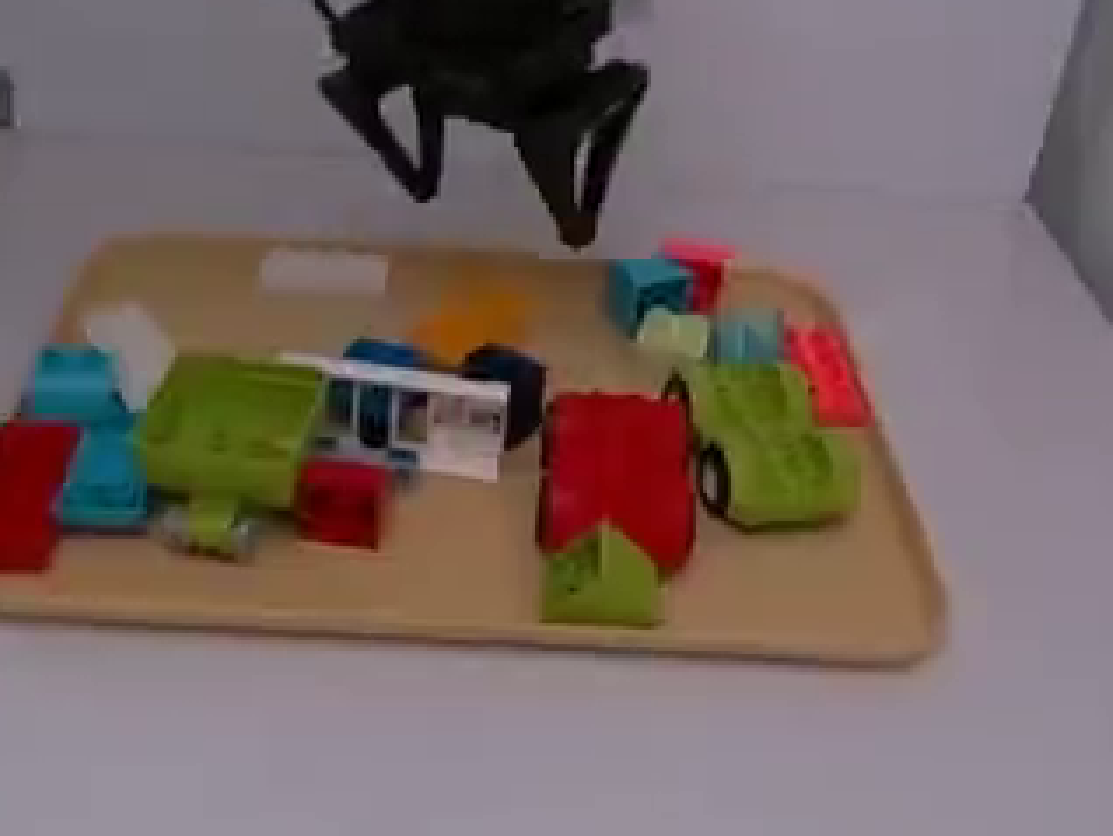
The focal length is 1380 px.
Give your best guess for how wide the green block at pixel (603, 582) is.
I'd put it at 4.0 cm.
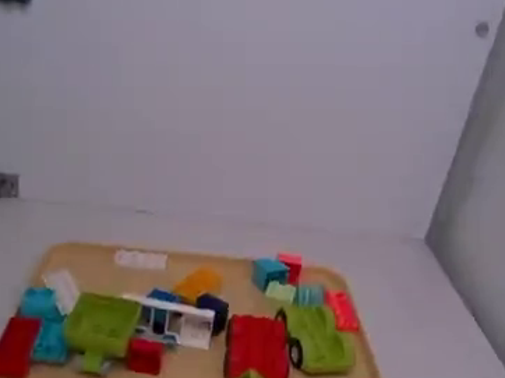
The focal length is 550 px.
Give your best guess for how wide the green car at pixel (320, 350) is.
I'd put it at 6.9 cm.
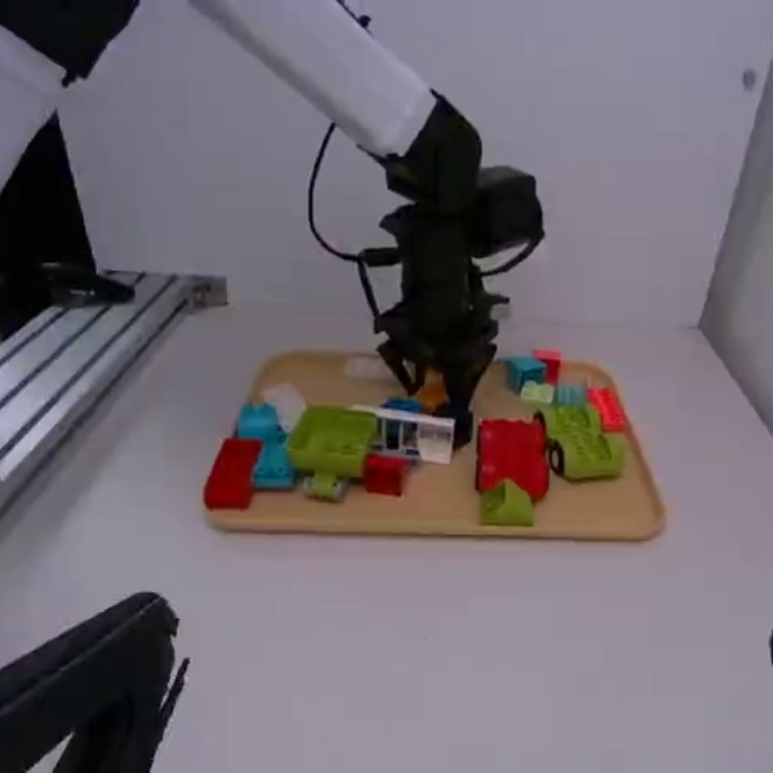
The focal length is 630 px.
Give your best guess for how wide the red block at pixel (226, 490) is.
I'd put it at 3.3 cm.
